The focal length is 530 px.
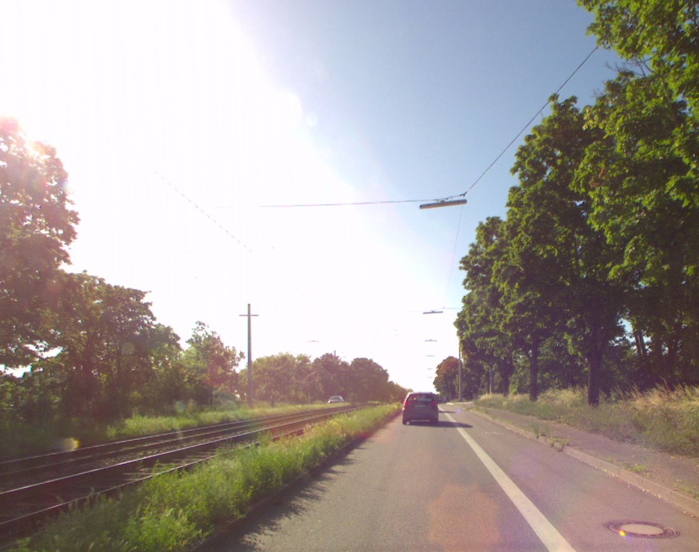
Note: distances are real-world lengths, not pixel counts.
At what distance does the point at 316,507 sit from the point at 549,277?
14590 mm

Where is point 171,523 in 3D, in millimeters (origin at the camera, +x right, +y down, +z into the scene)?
(-1516, 2087, 4455)

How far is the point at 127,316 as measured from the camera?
147ft

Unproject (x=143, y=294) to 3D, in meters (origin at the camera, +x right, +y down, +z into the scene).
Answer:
(-14.57, 1.66, 41.27)

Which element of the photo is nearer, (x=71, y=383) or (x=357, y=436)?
(x=357, y=436)

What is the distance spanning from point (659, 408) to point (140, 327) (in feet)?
132

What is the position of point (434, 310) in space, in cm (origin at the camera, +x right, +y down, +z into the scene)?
(690, 275, 4211)

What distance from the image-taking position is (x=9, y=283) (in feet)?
75.6

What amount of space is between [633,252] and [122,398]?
96.2ft

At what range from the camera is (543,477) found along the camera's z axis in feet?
27.1

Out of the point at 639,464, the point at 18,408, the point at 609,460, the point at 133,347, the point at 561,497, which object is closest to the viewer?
the point at 561,497

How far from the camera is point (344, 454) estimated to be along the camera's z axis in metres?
12.2

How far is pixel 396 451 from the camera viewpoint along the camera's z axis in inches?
488

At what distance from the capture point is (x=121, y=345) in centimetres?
3804

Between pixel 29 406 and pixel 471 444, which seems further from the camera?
pixel 29 406

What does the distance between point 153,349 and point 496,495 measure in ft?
136

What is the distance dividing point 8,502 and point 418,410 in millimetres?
16856

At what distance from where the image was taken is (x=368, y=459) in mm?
11148

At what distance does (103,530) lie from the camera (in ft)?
12.9

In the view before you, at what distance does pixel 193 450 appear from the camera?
1348 cm

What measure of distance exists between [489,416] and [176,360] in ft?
111

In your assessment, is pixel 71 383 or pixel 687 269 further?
pixel 71 383

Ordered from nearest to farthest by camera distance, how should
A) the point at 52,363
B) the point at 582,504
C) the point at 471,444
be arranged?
the point at 582,504 < the point at 471,444 < the point at 52,363
